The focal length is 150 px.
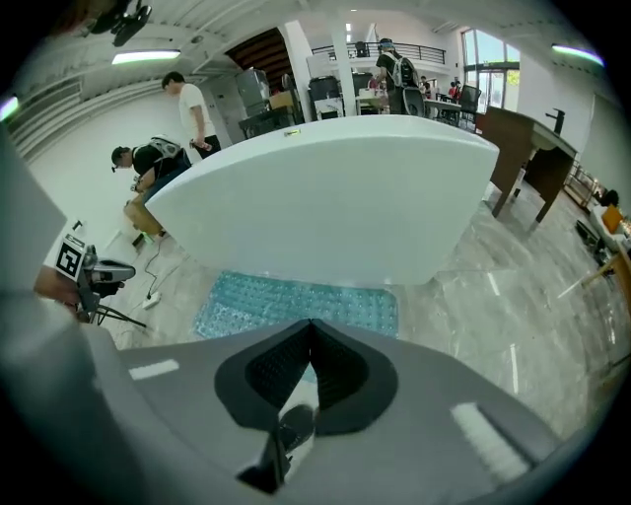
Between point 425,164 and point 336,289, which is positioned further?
point 336,289

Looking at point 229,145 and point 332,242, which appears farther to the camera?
point 229,145

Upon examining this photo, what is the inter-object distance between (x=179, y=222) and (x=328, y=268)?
75.1 centimetres

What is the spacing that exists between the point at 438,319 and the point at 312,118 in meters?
4.061

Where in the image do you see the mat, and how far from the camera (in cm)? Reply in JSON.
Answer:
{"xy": [296, 304], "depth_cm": 64.7}

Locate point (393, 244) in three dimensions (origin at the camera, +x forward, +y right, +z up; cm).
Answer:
(43.1, 25.9, 1.7)

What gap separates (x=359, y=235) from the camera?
0.435 metres

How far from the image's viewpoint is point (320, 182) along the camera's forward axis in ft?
1.105

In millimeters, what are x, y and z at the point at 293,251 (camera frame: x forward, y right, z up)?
(558, -66, -6)

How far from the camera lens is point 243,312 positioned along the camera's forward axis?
670 millimetres

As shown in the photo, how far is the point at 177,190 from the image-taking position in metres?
0.432

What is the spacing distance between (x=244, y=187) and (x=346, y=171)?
280 mm

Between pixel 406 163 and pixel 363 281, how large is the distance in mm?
489

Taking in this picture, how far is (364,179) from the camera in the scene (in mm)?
307

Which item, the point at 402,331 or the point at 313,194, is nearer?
the point at 313,194

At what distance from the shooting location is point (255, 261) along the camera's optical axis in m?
0.686

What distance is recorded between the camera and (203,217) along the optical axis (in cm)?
52.0

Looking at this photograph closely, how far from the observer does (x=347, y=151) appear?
27.0 cm
